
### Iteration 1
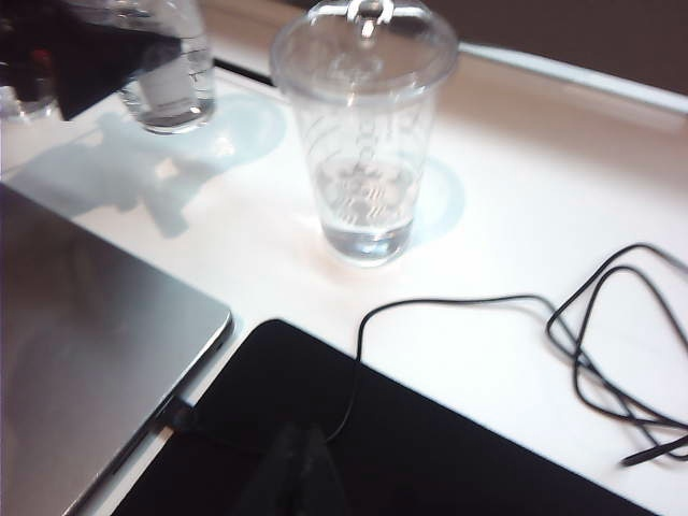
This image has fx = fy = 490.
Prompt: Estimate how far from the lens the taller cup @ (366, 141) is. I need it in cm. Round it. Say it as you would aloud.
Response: twenty-five centimetres

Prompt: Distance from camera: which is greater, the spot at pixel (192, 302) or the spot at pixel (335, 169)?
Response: the spot at pixel (192, 302)


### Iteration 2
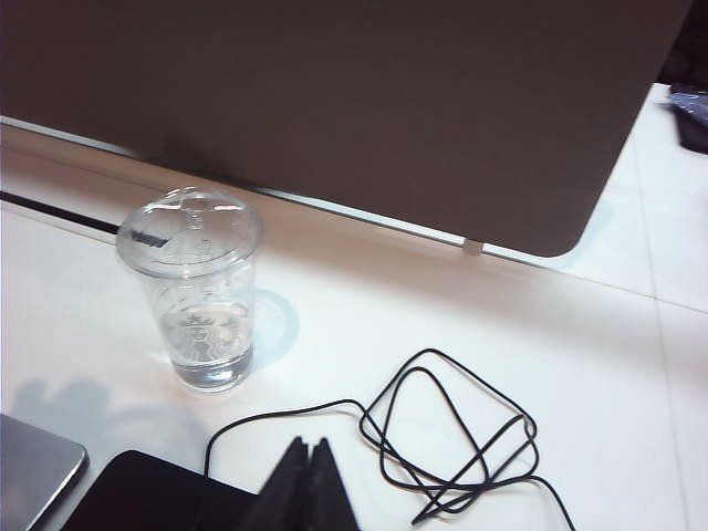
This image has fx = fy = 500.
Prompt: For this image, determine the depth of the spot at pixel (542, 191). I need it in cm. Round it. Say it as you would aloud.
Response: forty-nine centimetres


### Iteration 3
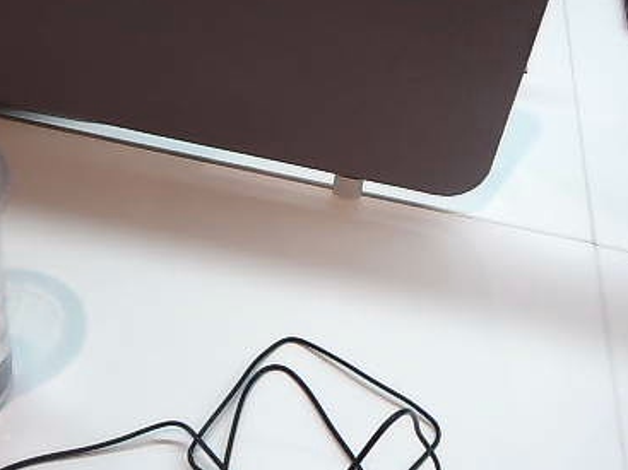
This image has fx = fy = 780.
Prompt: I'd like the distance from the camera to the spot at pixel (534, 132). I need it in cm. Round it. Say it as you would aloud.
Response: seventy-two centimetres

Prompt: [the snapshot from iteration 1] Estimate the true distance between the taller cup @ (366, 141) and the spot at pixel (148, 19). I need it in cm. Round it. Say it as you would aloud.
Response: sixteen centimetres

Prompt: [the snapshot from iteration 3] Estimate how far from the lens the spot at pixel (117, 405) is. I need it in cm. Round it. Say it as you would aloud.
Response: forty-four centimetres

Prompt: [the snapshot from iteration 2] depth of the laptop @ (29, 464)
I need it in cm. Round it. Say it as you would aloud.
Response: thirty-four centimetres

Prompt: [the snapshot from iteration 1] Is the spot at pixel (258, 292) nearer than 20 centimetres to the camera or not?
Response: no

